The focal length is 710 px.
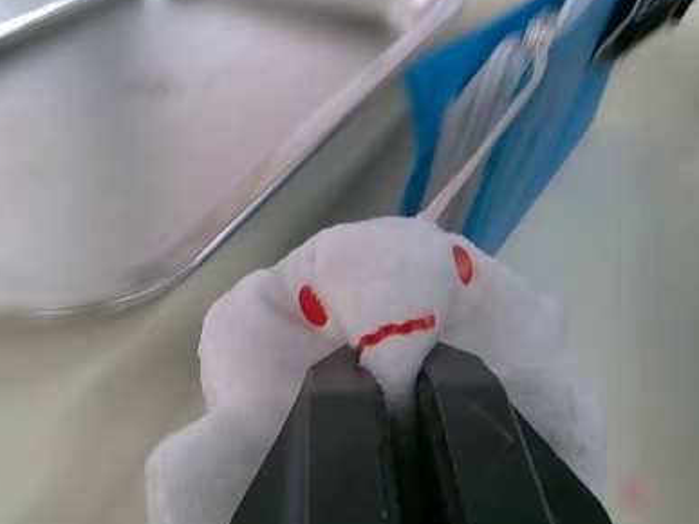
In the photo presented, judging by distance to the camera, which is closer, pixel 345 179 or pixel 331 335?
pixel 331 335

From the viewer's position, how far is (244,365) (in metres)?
0.094

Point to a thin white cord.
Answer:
(457,181)

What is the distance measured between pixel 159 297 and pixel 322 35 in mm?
215

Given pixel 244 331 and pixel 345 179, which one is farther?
pixel 345 179

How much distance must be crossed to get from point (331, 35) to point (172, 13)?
90 mm

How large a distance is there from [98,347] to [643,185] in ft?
0.689

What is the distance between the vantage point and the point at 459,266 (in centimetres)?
9.5

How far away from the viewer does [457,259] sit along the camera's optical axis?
0.311 ft

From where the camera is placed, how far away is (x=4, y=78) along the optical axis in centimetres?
32.0

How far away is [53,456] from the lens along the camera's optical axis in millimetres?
166

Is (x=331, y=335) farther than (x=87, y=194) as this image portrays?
No

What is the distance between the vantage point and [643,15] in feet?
0.872

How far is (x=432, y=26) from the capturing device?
335 mm

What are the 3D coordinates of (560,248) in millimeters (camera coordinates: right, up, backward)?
(71, 5, -245)

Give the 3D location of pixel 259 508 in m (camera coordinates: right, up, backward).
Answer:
(-0.008, -0.023, -0.065)

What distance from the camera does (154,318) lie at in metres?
0.200

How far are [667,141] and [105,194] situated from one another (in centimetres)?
23.1
